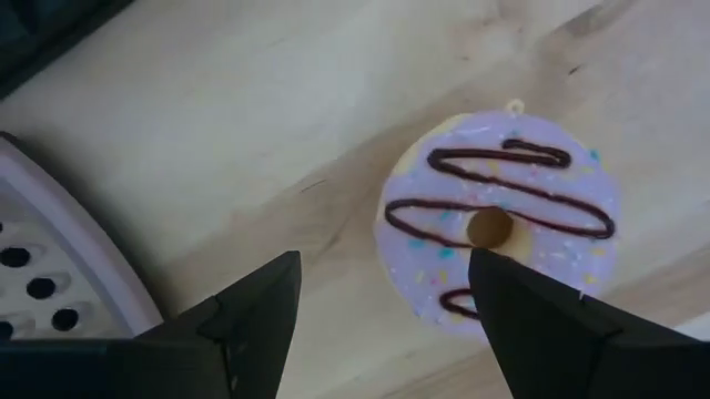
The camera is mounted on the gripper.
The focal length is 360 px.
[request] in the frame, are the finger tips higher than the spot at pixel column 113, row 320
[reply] Yes.
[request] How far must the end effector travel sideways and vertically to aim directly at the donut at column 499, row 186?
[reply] Right by 3.5 centimeters; up by 2.2 centimeters.
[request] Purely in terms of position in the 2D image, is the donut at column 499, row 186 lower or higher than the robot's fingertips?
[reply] Higher.
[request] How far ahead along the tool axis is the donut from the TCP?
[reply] 1.2 centimeters.
